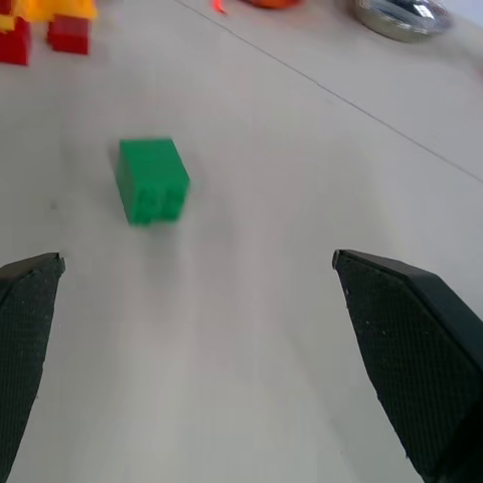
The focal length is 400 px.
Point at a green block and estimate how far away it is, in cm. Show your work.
Location: (153, 181)
Endpoints: (150, 139), (156, 220)
Apparent size = sqrt((156 - 150)^2 + (220 - 139)^2) = 81 px
Actual size ≈ 4.7 cm
Depth = focal length * actual size / apparent size = 400 * 4.7 / 81 = 23.2 cm
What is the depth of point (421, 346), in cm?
6.9
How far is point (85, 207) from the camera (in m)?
0.233
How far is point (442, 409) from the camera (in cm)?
6.4
